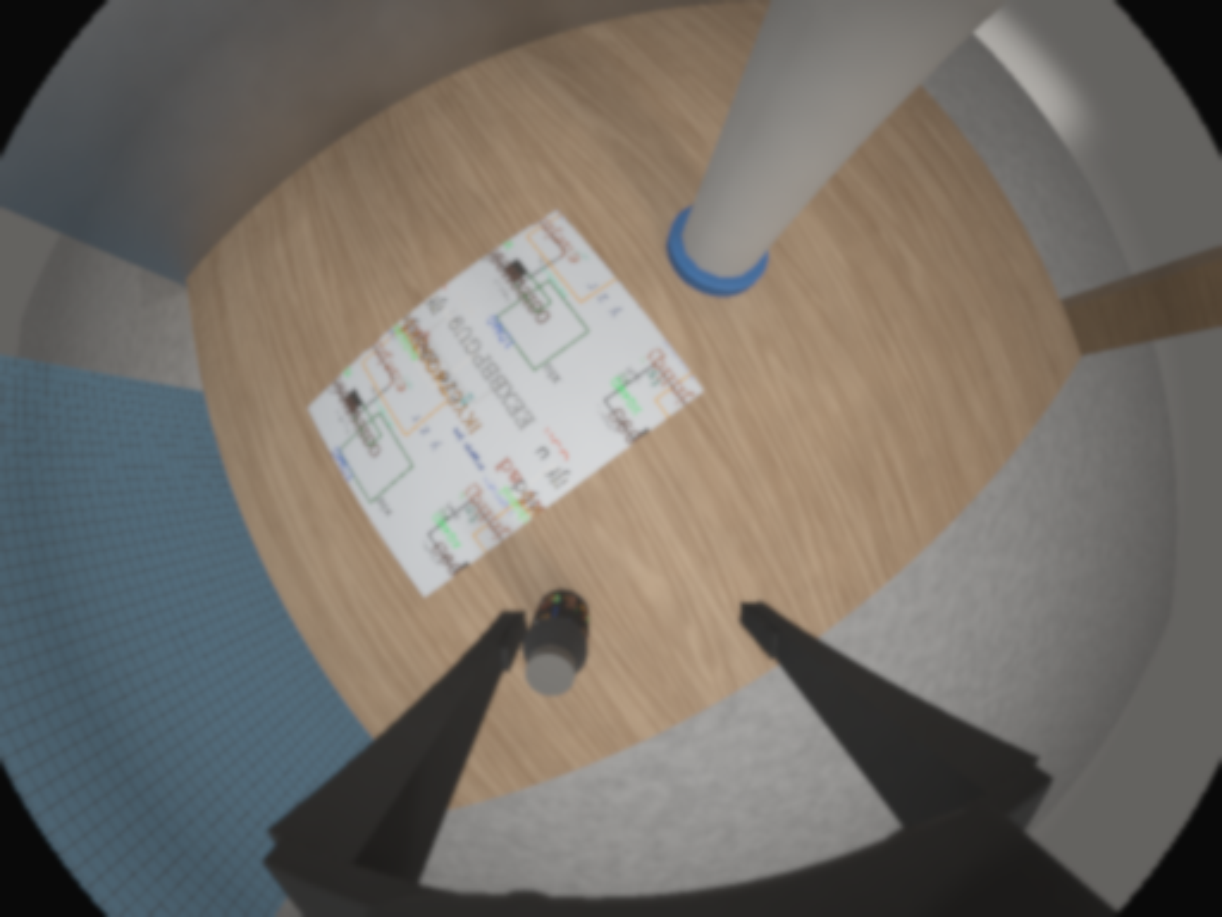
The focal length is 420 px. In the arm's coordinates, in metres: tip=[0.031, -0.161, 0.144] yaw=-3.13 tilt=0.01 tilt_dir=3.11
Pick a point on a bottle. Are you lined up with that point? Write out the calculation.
Bottle: pixel (557, 643)
Going straight down, the gripper lands at: (613, 528)
Error right in the image ≈ -0.040 m
Error up in the image ≈ -0.058 m
Image right, in the arm's axes = (cos(yaw), sin(yaw)) = (cos(-3.13), sin(-3.13)) = (-1.000, -0.012)
Image up, in the arm's axes = (-sin(yaw), cos(yaw)) = (0.012, -1.000)
Move = error right × image right + error up × image up = -0.040 × (-1.000, -0.012) + (-0.058) × (0.012, -1.000) = (0.039, 0.058) m
Target = tip + move = (0.031, -0.161) + (0.039, 0.058) = (0.070, -0.103) m
Length of the move = √(0.039² + 0.058²) = 0.070 m
Lined up (within 0.02 m)? 0.070 ≥ 0.02, so no
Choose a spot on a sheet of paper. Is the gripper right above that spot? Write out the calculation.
Sheet of paper: pixel (497, 399)
Going straight down, the gripper lands at: (613, 528)
Error right in the image ≈ -0.092 m
Error up in the image ≈ 0.106 m
Image right, in the arm's axes = (cos(yaw), sin(yaw)) = (cos(-3.13), sin(-3.13)) = (-1.000, -0.012)
Image up, in the arm's axes = (-sin(yaw), cos(yaw)) = (0.012, -1.000)
Move = error right × image right + error up × image up = -0.092 × (-1.000, -0.012) + 0.106 × (0.012, -1.000) = (0.093, -0.105) m
Target = tip + move = (0.031, -0.161) + (0.093, -0.105) = (0.124, -0.266) m
Length of the move = √(0.093² + (-0.105)²) = 0.140 m
Lined up (within 0.02 m)? 0.140 ≥ 0.02, so no
